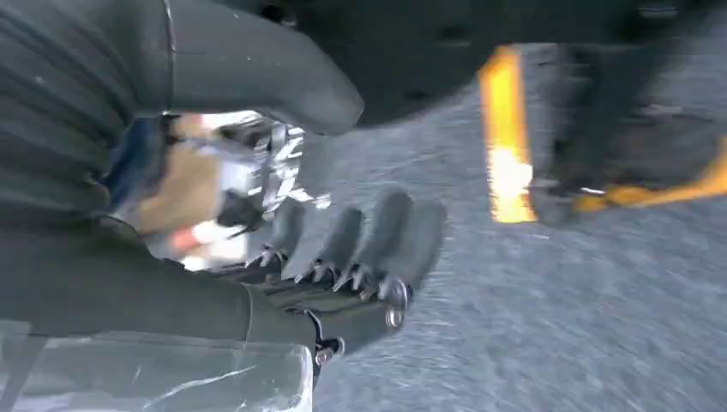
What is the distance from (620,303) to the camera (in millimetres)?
501

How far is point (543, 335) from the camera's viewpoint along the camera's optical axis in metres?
0.563

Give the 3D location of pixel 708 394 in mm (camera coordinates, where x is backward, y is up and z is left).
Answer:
(-433, -218, -404)

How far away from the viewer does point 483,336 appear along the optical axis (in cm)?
63.0

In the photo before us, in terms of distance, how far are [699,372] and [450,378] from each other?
1.146 feet

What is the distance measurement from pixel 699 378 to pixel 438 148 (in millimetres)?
509

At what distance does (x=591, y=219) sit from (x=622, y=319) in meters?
0.142

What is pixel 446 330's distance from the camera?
0.681 m

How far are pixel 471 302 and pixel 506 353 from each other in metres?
0.097

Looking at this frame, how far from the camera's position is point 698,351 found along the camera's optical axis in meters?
0.442

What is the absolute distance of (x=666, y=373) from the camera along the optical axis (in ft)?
1.507

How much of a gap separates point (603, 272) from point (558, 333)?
11.1 centimetres

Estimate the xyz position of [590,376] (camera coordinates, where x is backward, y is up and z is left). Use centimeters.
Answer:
(-51.8, -23.6, -31.9)

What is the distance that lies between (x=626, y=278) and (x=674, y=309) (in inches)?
2.35

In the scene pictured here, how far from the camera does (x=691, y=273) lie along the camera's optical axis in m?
0.456

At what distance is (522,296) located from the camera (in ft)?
1.944

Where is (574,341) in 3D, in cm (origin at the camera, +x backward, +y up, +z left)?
(-53.3, -19.2, -30.5)

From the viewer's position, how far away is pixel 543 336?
1.846 feet
